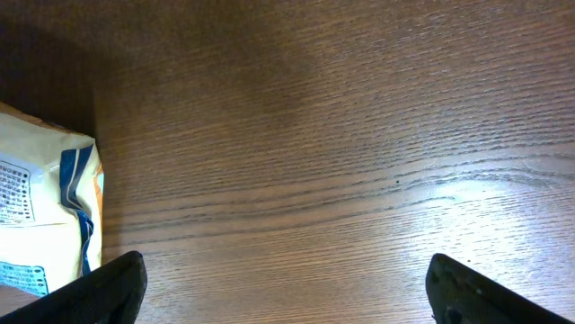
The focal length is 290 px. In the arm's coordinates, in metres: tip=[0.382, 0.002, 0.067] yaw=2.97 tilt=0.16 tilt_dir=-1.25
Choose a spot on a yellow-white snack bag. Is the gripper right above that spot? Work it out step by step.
Yellow-white snack bag: at (50, 166)
Spot straight below the gripper: (295, 185)
Offset right in the image: about -0.117 m
Offset up in the image: about 0.018 m
Image right, in the arm's axes = (cos(yaw), sin(yaw)) = (cos(2.97), sin(2.97)) = (-0.985, 0.171)
Image up, in the arm's axes = (-sin(yaw), cos(yaw)) = (-0.171, -0.985)
Move = offset right * image right + offset up * image up = -0.117 * (-0.985, 0.171) + 0.018 * (-0.171, -0.985) = (0.112, -0.038) m
New position = tip + move = (0.382, 0.002) + (0.112, -0.038) = (0.494, -0.036) m
Distance to move = sqrt(0.112^2 + (-0.038)^2) = 0.118 m
Lined up (within 0.02 m)? 0.118 >= 0.02, so no
